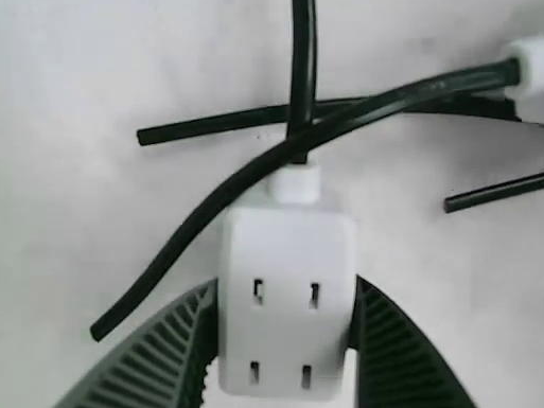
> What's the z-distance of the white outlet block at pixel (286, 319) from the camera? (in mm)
110 millimetres
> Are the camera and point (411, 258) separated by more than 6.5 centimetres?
yes
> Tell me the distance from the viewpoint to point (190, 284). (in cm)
15.3 centimetres
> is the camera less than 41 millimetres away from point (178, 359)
no
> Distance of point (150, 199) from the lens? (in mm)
144 millimetres
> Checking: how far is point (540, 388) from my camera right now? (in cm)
16.0 centimetres
